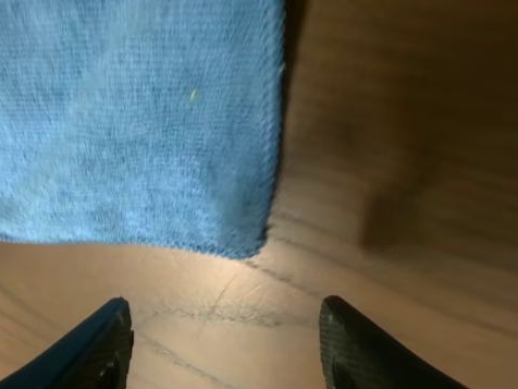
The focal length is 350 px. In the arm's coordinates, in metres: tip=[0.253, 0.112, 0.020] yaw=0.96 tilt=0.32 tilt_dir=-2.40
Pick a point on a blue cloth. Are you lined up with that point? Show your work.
Blue cloth: pixel (77, 113)
Spot straight below the gripper: (250, 261)
Error right in the image: about -0.062 m
Error up in the image: about 0.049 m
Image right, in the arm's axes = (cos(yaw), sin(yaw)) = (cos(0.96), sin(0.96)) = (0.574, 0.819)
Image up, in the arm's axes = (-sin(yaw), cos(yaw)) = (-0.819, 0.574)
Move = error right * image right + error up * image up = -0.062 * (0.574, 0.819) + 0.049 * (-0.819, 0.574) = (-0.076, -0.023) m
Goal = tip + move = (0.253, 0.112) + (-0.076, -0.023) = (0.177, 0.089) m
Length of the move = sqrt((-0.076)^2 + (-0.023)^2) = 0.079 m
Lined up (within 0.02 m)? 0.079 >= 0.02, so no
